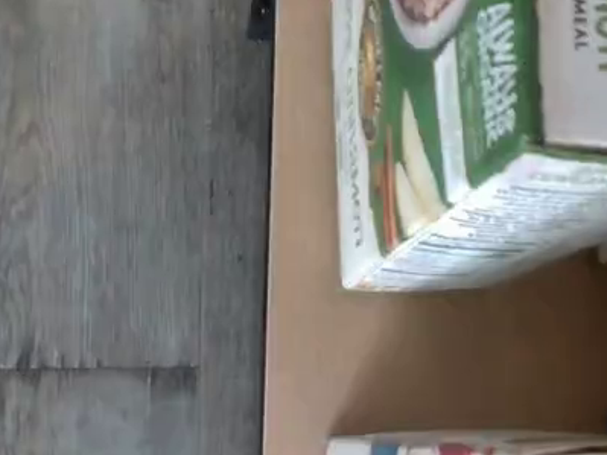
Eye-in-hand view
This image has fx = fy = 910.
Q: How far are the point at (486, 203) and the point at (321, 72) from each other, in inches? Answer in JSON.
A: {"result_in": 7.4}
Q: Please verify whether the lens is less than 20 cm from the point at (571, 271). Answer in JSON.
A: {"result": false}
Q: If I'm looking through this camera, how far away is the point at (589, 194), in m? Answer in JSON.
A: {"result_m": 0.209}
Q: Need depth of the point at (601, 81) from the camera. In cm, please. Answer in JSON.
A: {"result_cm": 18.5}
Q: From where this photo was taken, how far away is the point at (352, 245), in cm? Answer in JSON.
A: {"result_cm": 34.6}
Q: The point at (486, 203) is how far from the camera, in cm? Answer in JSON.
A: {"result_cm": 22.1}
